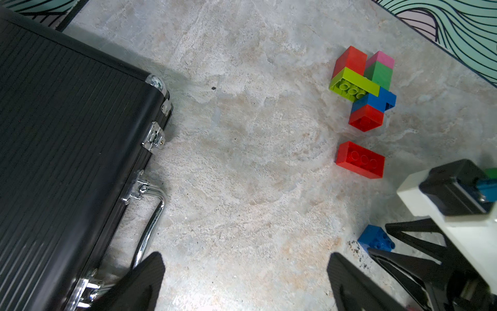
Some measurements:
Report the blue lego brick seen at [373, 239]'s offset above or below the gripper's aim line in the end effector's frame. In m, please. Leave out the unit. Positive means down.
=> 0.113
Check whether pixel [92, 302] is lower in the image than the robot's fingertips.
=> yes
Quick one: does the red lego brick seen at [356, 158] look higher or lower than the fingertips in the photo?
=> higher
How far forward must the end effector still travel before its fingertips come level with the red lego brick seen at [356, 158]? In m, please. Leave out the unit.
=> 0.165
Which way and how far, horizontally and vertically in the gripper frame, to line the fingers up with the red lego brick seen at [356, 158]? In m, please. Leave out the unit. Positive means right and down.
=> [0.163, 0.026]
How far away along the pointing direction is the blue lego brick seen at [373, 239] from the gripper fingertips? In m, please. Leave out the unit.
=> 0.105
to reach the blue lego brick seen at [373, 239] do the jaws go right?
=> yes
